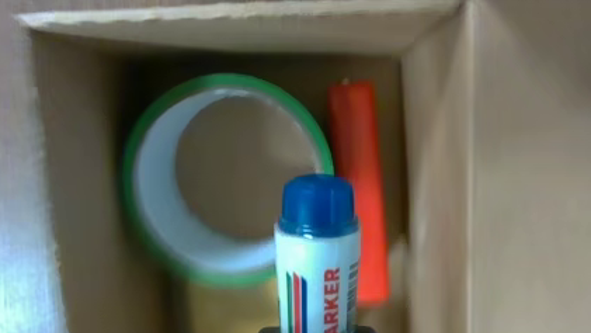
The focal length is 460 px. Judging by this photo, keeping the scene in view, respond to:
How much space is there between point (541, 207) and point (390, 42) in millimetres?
97

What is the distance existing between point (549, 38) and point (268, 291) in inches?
6.75

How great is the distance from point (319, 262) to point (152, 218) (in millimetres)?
138

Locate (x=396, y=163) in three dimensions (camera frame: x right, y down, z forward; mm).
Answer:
(53, -1, 237)

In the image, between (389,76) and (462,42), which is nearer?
(462,42)

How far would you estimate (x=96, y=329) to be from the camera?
0.564ft

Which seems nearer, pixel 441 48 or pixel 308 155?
pixel 441 48

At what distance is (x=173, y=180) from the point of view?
0.239 m

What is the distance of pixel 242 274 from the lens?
200 mm

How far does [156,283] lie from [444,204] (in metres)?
0.145

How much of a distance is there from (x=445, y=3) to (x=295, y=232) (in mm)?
97

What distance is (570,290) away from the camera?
0.144 m

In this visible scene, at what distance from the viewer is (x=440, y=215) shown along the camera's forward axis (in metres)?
0.175

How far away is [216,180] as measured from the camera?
0.243 metres

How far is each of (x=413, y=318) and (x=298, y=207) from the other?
17.9 centimetres

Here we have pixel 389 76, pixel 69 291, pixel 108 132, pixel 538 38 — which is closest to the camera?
pixel 538 38

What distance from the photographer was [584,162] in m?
0.140

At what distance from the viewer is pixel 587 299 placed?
14.4 centimetres

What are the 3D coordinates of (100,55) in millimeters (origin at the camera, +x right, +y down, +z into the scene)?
(-77, -44, 186)

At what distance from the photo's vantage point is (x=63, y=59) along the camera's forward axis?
0.535ft

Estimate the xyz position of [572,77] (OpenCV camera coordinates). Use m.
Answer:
(0.085, -0.027, 0.136)

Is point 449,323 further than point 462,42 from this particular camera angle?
Yes

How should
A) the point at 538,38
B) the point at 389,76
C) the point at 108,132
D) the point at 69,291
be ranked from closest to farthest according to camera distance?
the point at 538,38 → the point at 69,291 → the point at 108,132 → the point at 389,76
